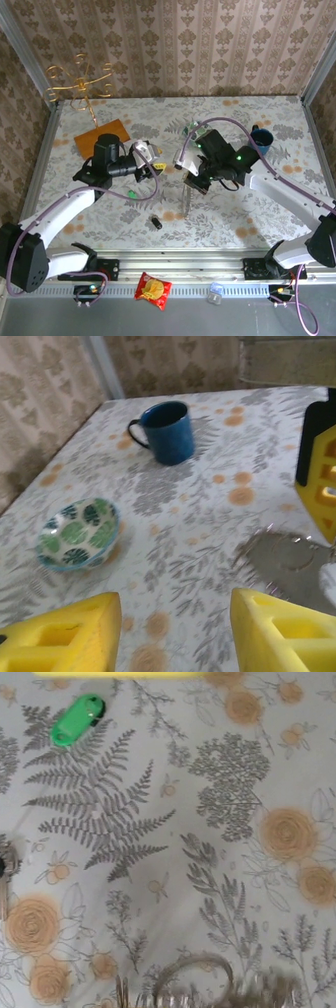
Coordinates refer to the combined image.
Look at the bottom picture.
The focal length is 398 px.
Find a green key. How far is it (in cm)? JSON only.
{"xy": [77, 719], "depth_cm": 30.1}
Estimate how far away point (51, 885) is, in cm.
28.3
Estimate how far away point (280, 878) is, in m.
0.280
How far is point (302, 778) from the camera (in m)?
0.295
